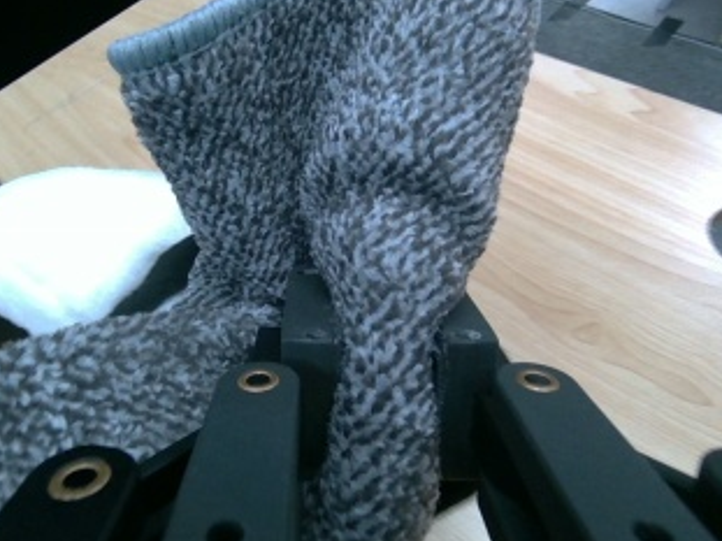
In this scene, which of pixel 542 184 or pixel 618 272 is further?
pixel 542 184

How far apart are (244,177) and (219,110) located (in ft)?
0.043

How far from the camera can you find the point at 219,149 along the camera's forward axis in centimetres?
9.1

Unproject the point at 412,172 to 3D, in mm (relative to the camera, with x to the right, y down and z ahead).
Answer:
(8, -16, 82)

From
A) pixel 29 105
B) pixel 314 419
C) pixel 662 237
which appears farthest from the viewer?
pixel 29 105

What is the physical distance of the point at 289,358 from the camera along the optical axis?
0.077m

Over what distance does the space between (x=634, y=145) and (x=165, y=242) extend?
0.298m

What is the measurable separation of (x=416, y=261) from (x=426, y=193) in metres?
0.012

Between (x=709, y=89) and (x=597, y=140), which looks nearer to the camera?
(x=597, y=140)

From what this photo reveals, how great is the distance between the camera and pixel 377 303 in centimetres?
7.9

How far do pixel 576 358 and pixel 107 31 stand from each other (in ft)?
1.623

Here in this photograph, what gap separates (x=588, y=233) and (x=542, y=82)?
0.136m

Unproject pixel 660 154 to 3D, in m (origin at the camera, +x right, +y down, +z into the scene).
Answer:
(0.186, -0.072, 0.326)

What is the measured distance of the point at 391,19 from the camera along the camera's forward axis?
83mm

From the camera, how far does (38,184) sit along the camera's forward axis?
7.32 inches

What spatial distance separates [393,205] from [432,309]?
0.018 m

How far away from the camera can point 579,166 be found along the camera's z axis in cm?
32.7

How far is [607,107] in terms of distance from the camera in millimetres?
353

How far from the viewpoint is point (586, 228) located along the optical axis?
0.989 feet

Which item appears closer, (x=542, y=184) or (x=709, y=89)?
(x=542, y=184)

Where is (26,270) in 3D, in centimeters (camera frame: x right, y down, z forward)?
(-12.0, 0.0, 17.2)

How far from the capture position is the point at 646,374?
0.252 meters

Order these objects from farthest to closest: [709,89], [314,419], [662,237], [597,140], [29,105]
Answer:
1. [709,89]
2. [29,105]
3. [597,140]
4. [662,237]
5. [314,419]
